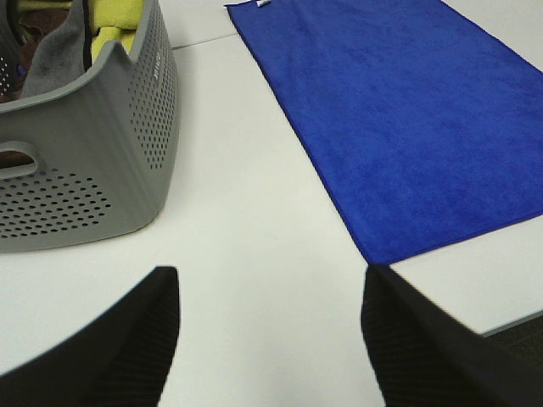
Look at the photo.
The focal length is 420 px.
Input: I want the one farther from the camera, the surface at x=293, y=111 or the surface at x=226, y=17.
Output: the surface at x=226, y=17
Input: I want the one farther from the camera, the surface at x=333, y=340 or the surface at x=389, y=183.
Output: the surface at x=389, y=183
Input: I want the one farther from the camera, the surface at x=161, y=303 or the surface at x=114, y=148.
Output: the surface at x=114, y=148
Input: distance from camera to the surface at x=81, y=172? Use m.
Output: roughly 0.362 meters
